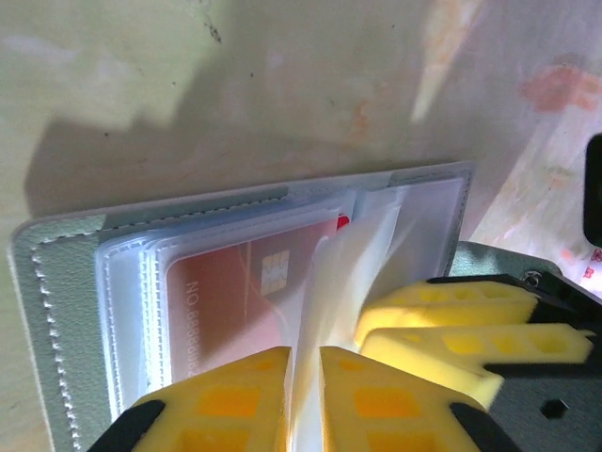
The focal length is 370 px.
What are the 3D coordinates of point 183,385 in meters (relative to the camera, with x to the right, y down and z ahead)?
(-0.022, 0.030, 0.070)

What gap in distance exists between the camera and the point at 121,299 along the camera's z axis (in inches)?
2.86

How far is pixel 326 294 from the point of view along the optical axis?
0.115 meters

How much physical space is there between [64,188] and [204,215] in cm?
2.7

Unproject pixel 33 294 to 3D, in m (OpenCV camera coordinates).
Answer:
(-0.049, 0.013, 0.067)

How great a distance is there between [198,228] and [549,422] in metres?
0.099

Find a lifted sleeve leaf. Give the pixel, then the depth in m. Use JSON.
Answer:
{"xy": [325, 282], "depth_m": 0.112}

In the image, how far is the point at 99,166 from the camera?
0.067 m

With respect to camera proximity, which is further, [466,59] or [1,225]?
[466,59]

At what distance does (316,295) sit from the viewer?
110 mm

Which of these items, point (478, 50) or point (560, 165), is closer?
point (478, 50)

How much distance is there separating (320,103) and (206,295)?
56 mm

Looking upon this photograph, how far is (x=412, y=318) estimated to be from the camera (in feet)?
0.432

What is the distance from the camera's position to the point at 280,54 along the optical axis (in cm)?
8.4

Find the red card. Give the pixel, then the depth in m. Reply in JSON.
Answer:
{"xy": [235, 292], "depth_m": 0.086}

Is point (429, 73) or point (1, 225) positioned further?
point (429, 73)

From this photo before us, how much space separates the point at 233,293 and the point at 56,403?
43 mm

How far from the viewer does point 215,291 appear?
0.268ft

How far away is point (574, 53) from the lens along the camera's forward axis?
0.669 feet
